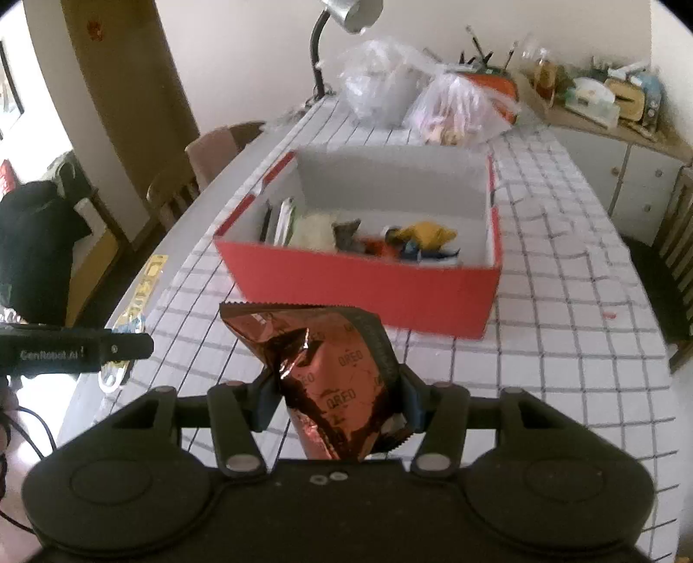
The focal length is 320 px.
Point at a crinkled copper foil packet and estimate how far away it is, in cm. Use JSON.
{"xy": [333, 362], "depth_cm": 11.4}
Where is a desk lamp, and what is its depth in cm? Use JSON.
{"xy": [357, 20], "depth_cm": 59.1}
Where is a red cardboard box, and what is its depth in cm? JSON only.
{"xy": [381, 186], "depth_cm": 43.8}
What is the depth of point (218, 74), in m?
0.98
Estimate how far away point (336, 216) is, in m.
0.48
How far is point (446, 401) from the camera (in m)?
0.08
